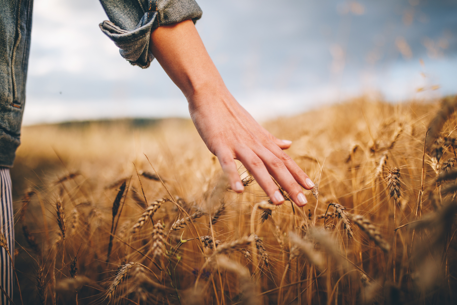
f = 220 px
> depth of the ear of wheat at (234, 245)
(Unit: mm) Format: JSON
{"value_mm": 263}
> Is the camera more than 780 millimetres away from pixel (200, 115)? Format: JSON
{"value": false}
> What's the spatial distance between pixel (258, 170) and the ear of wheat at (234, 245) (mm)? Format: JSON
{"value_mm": 107}
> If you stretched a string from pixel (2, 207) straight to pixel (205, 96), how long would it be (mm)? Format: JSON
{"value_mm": 324}
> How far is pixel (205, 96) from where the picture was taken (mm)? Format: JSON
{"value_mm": 344}
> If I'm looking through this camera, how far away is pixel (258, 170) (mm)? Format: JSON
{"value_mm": 319}
